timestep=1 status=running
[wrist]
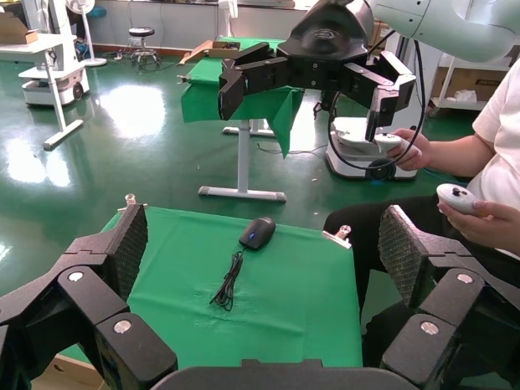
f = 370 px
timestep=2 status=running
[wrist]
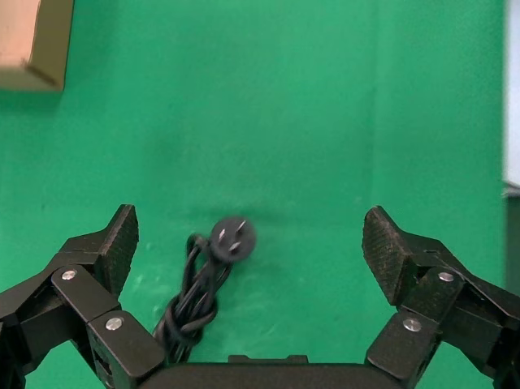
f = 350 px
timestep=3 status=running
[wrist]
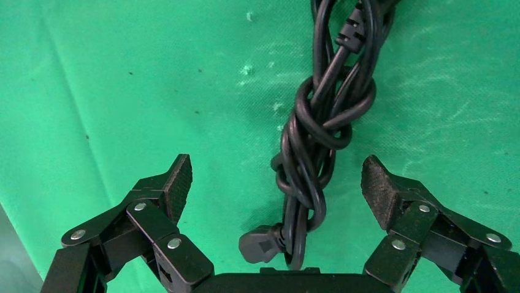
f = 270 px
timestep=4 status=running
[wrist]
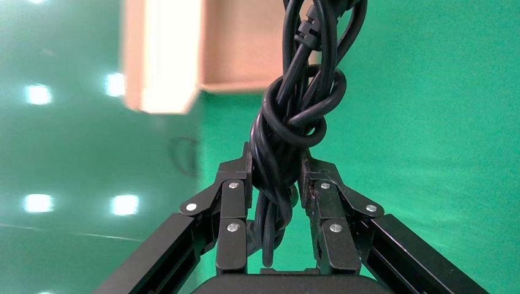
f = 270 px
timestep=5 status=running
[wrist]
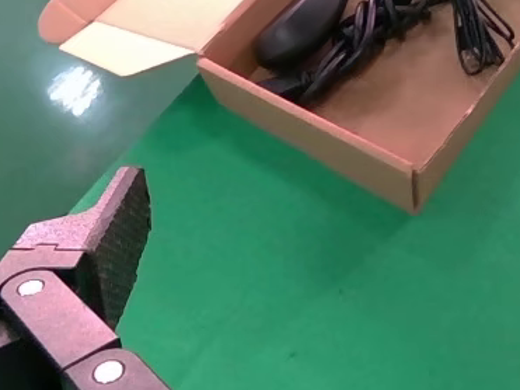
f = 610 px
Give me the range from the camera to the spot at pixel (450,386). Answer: 0.34 metres
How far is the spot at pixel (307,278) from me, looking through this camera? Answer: 0.39 metres
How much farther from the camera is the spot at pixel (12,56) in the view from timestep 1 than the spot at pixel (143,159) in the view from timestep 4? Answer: 1.91 metres
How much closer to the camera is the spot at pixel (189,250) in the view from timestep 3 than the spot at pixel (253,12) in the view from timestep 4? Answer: 0.37 metres
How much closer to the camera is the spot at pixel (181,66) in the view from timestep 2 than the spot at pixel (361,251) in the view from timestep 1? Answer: 0.57 metres
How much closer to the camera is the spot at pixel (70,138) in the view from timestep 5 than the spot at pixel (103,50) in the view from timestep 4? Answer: 0.09 metres
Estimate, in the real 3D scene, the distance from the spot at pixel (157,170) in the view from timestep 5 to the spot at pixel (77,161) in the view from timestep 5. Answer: 0.07 metres
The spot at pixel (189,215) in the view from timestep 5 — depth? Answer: 0.43 metres
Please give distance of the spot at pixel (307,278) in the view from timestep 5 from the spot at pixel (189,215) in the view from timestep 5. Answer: 0.10 metres
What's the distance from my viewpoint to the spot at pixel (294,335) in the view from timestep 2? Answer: 0.31 metres
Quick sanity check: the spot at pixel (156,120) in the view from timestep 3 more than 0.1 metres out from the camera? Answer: Yes
